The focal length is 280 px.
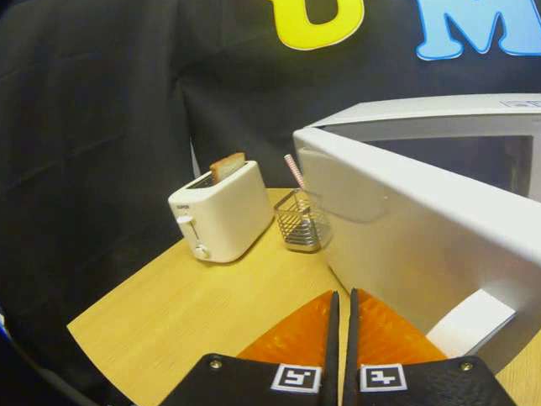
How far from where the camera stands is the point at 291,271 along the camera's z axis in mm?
442

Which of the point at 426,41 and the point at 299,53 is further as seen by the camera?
the point at 299,53

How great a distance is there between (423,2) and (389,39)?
152 mm

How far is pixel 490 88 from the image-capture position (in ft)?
1.366

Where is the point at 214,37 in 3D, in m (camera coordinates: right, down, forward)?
(-0.245, -0.635, 0.786)

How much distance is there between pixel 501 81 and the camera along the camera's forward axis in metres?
0.391

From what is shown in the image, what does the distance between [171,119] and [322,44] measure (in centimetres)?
60.1

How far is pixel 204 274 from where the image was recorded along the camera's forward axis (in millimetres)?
510

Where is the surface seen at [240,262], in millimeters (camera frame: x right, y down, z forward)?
(-61, 129, 517)

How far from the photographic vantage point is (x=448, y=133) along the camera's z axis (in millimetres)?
229

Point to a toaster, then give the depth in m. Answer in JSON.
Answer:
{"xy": [220, 212], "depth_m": 0.496}

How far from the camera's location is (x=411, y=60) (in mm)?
506

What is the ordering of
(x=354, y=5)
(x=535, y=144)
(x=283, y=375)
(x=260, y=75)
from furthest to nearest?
(x=260, y=75), (x=354, y=5), (x=535, y=144), (x=283, y=375)

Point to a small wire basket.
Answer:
(300, 221)

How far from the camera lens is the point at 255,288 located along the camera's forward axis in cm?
42.7

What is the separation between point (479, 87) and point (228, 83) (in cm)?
73.7

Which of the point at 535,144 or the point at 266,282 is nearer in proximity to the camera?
the point at 535,144

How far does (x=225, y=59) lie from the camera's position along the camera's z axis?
79.4 centimetres

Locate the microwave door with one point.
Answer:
[444, 233]

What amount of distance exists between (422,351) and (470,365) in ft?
0.078
